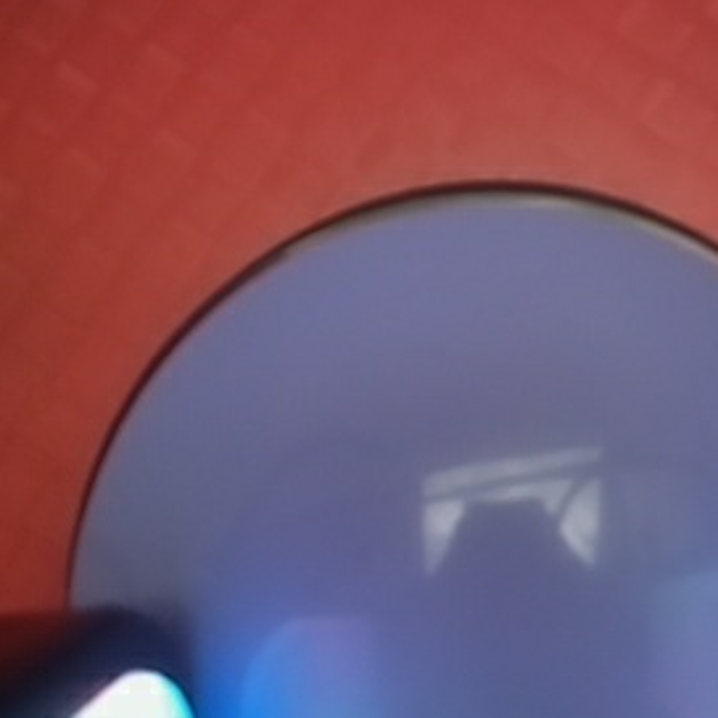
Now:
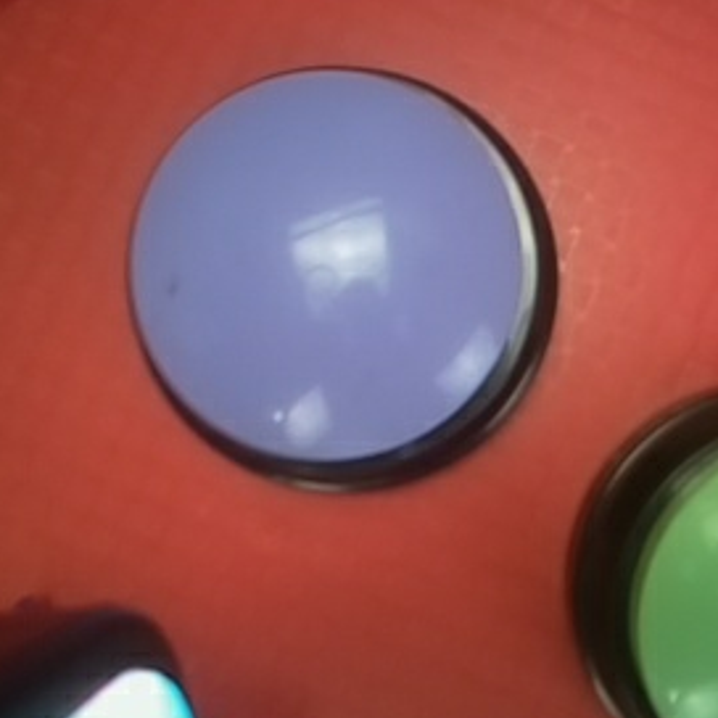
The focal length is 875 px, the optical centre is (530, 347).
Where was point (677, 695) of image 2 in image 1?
out of view
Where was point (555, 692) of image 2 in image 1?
out of view
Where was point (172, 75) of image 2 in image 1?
[257, 125]
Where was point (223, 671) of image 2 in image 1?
out of view
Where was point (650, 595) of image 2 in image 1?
out of view
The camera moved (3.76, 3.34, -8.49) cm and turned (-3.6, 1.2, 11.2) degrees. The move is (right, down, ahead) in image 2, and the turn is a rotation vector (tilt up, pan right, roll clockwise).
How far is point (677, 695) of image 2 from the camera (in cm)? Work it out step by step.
Match in image 1: out of view, so can't triangulate
Depth ≈ 15.8 cm
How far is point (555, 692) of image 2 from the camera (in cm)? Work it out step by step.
Match in image 1: out of view, so can't triangulate
Depth ≈ 19.0 cm
